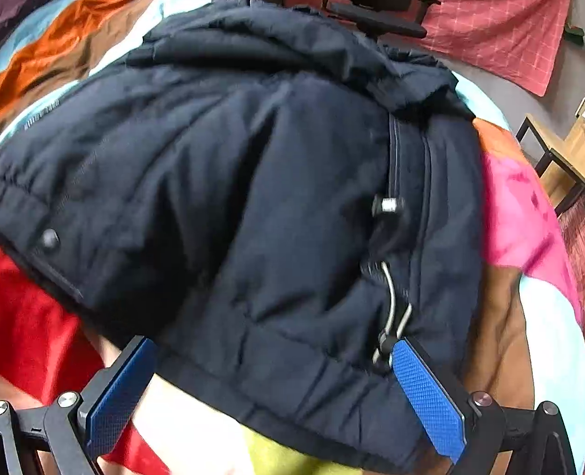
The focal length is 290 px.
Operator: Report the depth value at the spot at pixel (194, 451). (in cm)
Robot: Approx. 11 cm.
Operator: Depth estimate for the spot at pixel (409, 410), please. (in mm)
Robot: Approx. 110 mm.
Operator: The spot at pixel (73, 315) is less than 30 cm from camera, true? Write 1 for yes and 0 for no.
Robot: 1
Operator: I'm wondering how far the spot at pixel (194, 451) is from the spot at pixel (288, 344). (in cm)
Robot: Approx. 8 cm.
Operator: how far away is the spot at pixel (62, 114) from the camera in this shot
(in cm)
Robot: Approx. 16 cm.
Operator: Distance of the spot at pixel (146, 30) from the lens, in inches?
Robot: Approx. 16 in.
